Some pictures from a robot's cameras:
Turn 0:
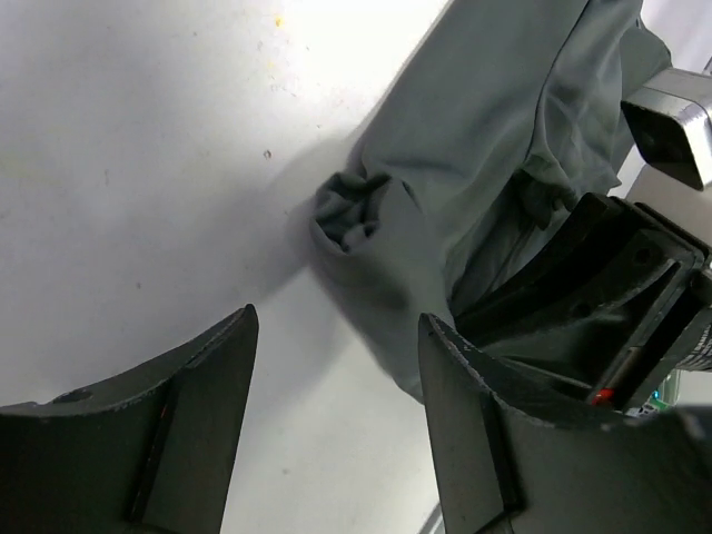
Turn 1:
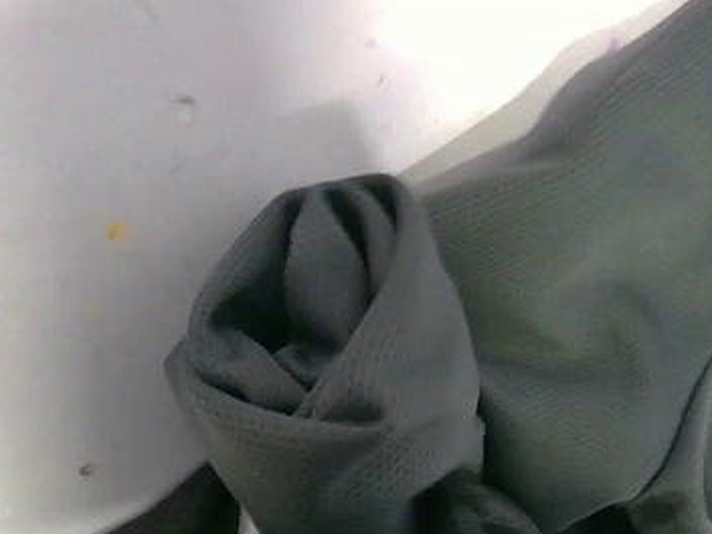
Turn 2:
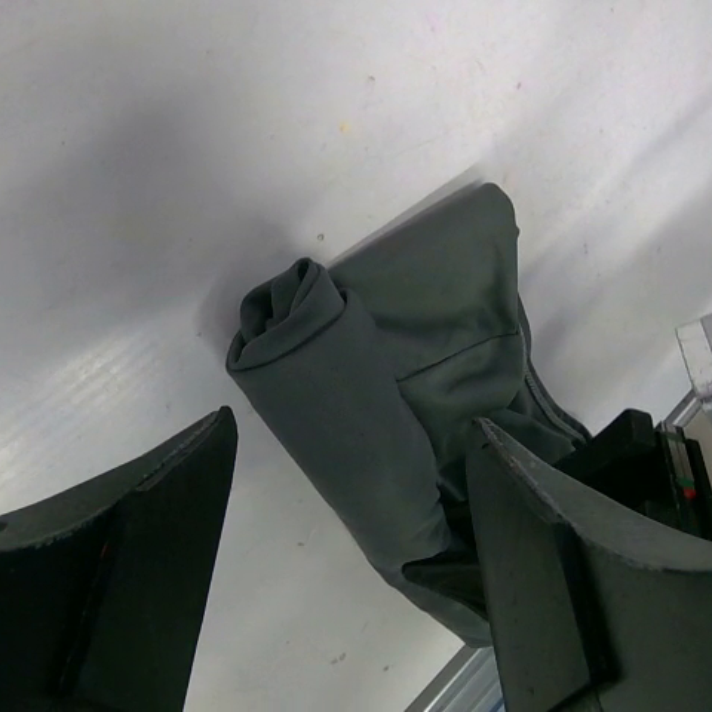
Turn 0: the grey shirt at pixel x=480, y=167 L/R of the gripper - right
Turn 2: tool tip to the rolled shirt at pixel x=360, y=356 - 7cm
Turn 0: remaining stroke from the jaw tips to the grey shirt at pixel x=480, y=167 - 10cm
